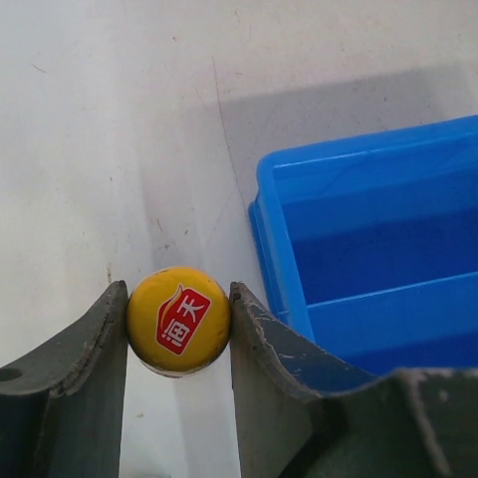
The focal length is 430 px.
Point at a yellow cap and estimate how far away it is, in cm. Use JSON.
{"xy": [178, 306], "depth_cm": 12.9}
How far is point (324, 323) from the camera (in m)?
0.306
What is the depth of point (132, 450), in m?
0.298
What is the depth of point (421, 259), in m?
0.318
